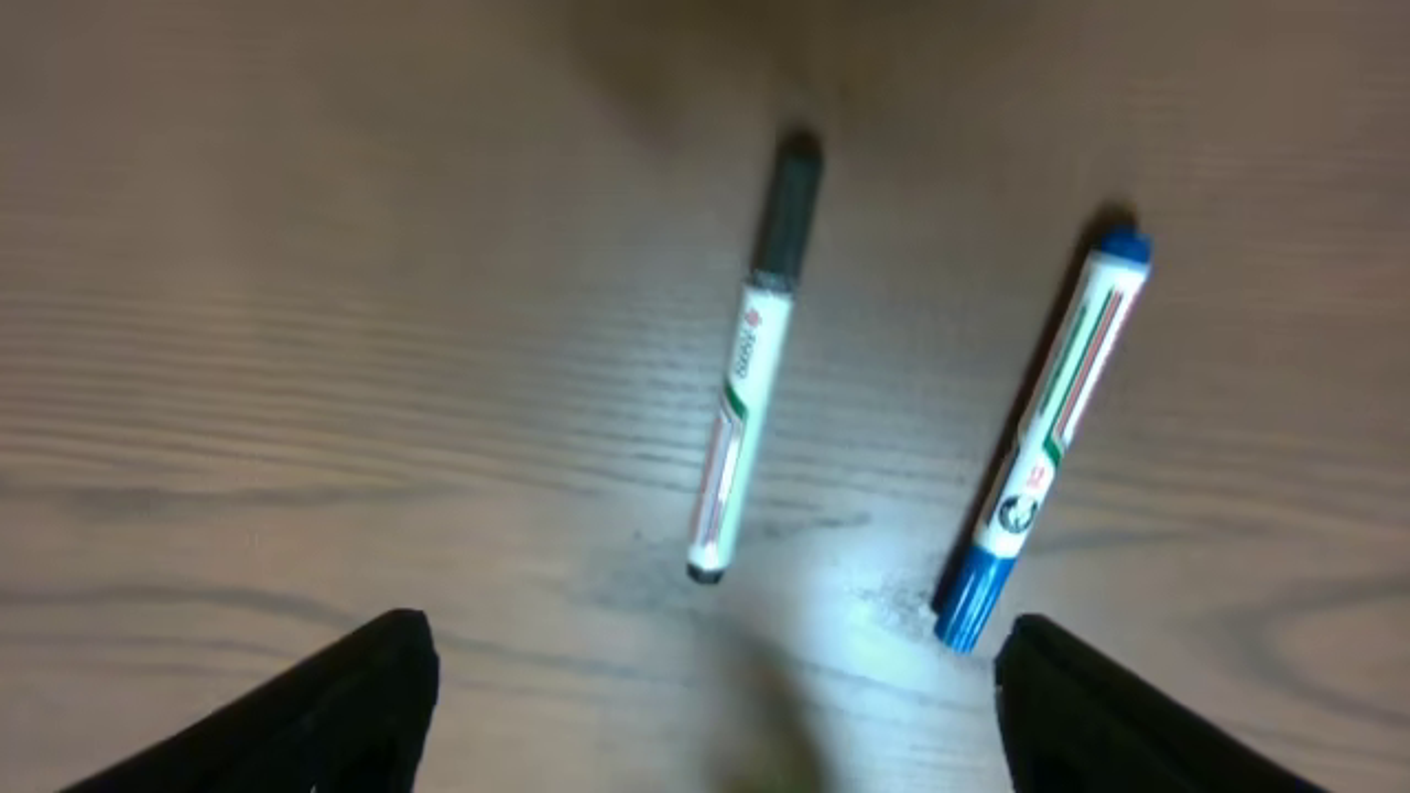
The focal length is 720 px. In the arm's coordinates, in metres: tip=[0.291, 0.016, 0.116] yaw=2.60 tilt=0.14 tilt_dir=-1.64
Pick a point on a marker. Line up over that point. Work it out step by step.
Marker: at (1118, 263)
Where the gripper would land: (734, 380)
Gap right in the image ≈ 0.102 m
Gap up in the image ≈ 0.037 m
Image right, in the arm's axes = (cos(yaw), sin(yaw)) = (cos(2.60), sin(2.60)) = (-0.857, 0.516)
Image up, in the arm's axes = (-sin(yaw), cos(yaw)) = (-0.516, -0.857)
Move = gap right × image right + gap up × image up = 0.102 × (-0.857, 0.516) + 0.037 × (-0.516, -0.857) = (-0.107, 0.021) m
Goal = tip + move = (0.291, 0.016) + (-0.107, 0.021) = (0.184, 0.037) m
Distance to move = √((-0.107)² + 0.021²) = 0.109 m
Lined up to begin with (within 0.02 m)? 0.109 ≥ 0.02, so no
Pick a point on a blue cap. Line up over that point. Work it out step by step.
Blue cap: at (972, 598)
Where the gripper would land: (734, 380)
Gap right in the image ≈ 0.077 m
Gap up in the image ≈ -0.070 m
Image right, in the arm's axes = (cos(yaw), sin(yaw)) = (cos(2.60), sin(2.60)) = (-0.857, 0.516)
Image up, in the arm's axes = (-sin(yaw), cos(yaw)) = (-0.516, -0.857)
Move = gap right × image right + gap up × image up = 0.077 × (-0.857, 0.516) + (-0.070) × (-0.516, -0.857) = (-0.030, 0.100) m
Goal = tip + move = (0.291, 0.016) + (-0.030, 0.100) = (0.261, 0.116) m
Distance to move = √((-0.030)² + 0.100²) = 0.104 m
Lined up to begin with (within 0.02 m)? 0.104 ≥ 0.02, so no
